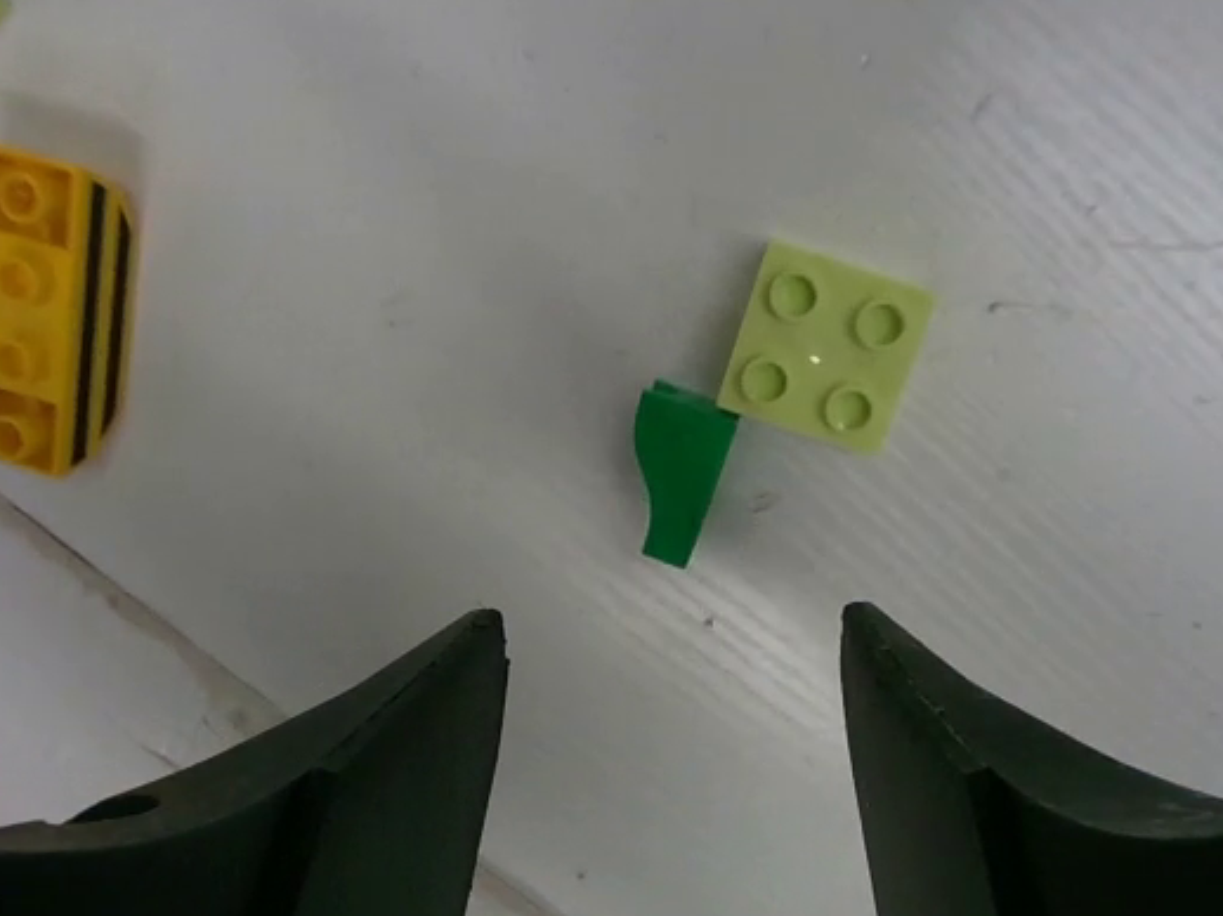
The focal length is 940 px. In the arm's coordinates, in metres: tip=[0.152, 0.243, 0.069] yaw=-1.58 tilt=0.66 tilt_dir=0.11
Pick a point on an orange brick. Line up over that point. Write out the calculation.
Orange brick: at (17, 298)
Where the gripper would land: (698, 560)
Offset right in the image ≈ -0.133 m
Offset up in the image ≈ 0.054 m
Image right, in the arm's axes = (cos(yaw), sin(yaw)) = (cos(-1.58), sin(-1.58)) = (-0.009, -1.000)
Image up, in the arm's axes = (-sin(yaw), cos(yaw)) = (1.000, -0.009)
Move = offset right × image right + offset up × image up = -0.133 × (-0.009, -1.000) + 0.054 × (1.000, -0.009) = (0.055, 0.133) m
Goal = tip + move = (0.152, 0.243) + (0.055, 0.133) = (0.207, 0.376) m
Length of the move = √(0.055² + 0.133²) = 0.144 m
Lined up to begin with (within 0.02 m)? 0.144 ≥ 0.02, so no
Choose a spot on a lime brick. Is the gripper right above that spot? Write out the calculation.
Lime brick: at (829, 345)
Where the gripper would land: (698, 560)
Offset right in the image ≈ 0.025 m
Offset up in the image ≈ 0.042 m
Image right, in the arm's axes = (cos(yaw), sin(yaw)) = (cos(-1.58), sin(-1.58)) = (-0.009, -1.000)
Image up, in the arm's axes = (-sin(yaw), cos(yaw)) = (1.000, -0.009)
Move = offset right × image right + offset up × image up = 0.025 × (-0.009, -1.000) + 0.042 × (1.000, -0.009) = (0.042, -0.025) m
Goal = tip + move = (0.152, 0.243) + (0.042, -0.025) = (0.194, 0.218) m
Length of the move = √(0.042² + (-0.025)²) = 0.049 m
Lined up (within 0.02 m)? 0.049 ≥ 0.02, so no
